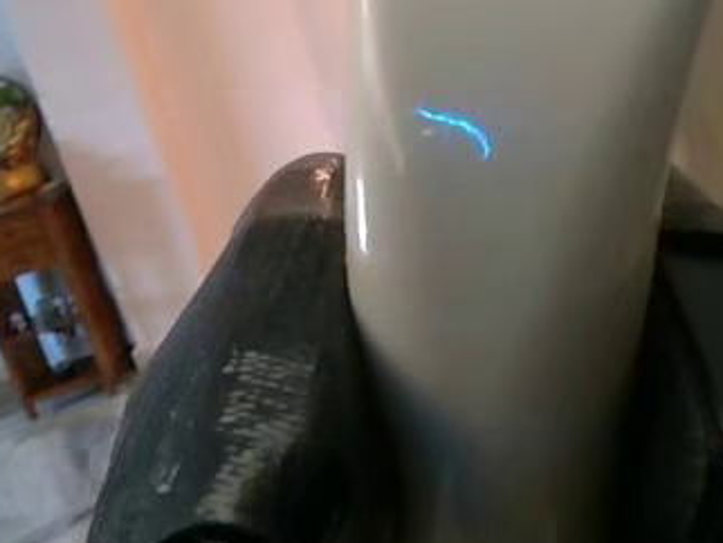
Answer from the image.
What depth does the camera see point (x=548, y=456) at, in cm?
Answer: Roughly 6.6 cm.
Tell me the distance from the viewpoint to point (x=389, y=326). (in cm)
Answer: About 6.3 cm from the camera.
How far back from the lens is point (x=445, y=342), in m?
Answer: I'd estimate 0.062 m.
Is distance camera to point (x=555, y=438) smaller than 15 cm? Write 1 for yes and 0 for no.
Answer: 1
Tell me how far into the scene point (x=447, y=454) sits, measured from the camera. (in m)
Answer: Its depth is about 0.066 m.
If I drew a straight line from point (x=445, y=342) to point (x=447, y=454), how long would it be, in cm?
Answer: ~0.9 cm
